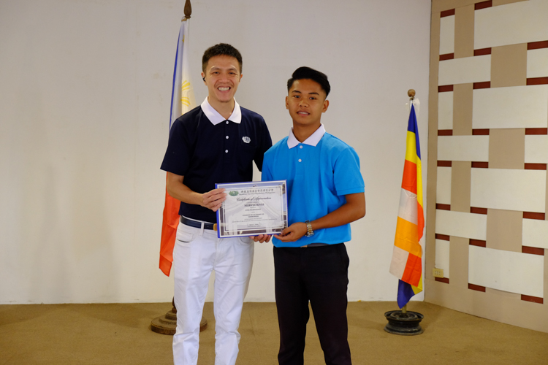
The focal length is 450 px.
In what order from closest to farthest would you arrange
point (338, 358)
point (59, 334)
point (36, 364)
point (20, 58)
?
point (338, 358) < point (36, 364) < point (59, 334) < point (20, 58)

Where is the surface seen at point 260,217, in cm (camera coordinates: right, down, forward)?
(-6, 16, 200)

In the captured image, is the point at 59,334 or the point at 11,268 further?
the point at 11,268

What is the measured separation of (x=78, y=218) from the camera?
405cm

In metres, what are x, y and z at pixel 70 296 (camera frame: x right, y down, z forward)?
(-1.84, 1.04, 4.05)

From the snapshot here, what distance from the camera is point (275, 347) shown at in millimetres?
3191

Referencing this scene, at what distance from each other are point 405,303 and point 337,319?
1.82m

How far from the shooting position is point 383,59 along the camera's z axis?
168 inches

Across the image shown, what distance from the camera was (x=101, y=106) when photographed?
4047 millimetres

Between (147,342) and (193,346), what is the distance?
3.89 feet

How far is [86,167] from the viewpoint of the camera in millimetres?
4055

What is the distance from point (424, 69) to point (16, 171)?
3.87m

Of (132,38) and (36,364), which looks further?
(132,38)

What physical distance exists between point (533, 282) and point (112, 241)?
143 inches

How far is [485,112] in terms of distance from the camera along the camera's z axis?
3.89 metres

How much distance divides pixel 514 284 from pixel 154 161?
3303mm

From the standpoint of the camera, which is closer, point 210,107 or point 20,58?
point 210,107

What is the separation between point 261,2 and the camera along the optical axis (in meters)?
4.13

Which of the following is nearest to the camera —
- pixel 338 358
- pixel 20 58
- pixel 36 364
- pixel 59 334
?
pixel 338 358

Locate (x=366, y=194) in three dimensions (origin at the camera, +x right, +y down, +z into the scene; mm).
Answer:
(888, 116, 4297)

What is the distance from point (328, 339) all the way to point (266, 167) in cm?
84

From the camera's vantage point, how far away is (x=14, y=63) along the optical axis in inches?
155

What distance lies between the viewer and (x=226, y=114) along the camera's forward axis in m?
2.28
